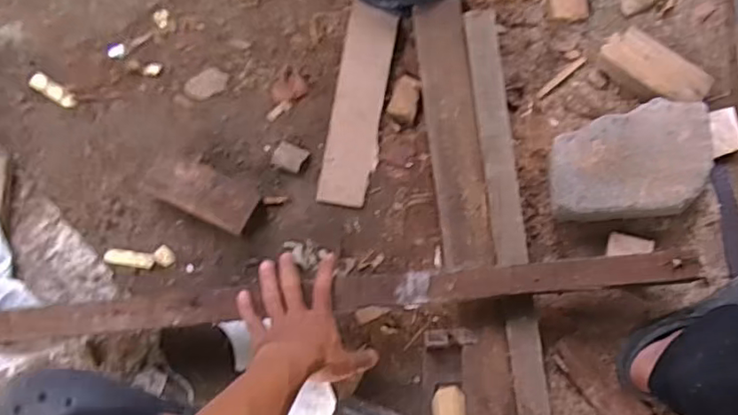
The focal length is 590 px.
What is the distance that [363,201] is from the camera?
0.767 metres

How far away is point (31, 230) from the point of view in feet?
2.678

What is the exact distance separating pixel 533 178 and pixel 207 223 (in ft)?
1.337

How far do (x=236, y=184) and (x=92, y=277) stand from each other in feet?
0.695

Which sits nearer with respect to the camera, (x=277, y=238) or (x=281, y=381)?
(x=281, y=381)

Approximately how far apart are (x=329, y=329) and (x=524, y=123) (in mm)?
374

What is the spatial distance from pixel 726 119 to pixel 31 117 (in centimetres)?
88.3

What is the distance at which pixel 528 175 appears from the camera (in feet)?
2.445

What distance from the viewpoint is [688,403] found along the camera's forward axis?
1.660 ft

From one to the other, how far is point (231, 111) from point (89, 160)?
0.181 m

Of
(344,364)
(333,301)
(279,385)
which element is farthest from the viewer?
(333,301)

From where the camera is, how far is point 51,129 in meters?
0.841

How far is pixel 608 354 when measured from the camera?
0.691 m

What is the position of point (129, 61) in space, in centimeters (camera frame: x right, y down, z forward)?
(-29.1, -18.1, 84.1)

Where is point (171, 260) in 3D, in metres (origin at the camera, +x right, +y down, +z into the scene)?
(-0.237, 0.069, 0.795)

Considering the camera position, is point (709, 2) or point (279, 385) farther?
point (709, 2)

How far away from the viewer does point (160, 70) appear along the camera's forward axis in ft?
2.752

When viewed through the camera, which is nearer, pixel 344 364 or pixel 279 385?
pixel 279 385

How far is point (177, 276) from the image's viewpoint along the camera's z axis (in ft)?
2.604

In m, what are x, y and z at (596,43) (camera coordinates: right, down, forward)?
(0.309, -0.223, 0.769)

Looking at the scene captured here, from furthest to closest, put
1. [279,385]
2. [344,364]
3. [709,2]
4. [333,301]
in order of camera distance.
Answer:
[709,2] → [333,301] → [344,364] → [279,385]

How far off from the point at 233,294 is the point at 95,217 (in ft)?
0.801

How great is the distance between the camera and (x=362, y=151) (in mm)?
777
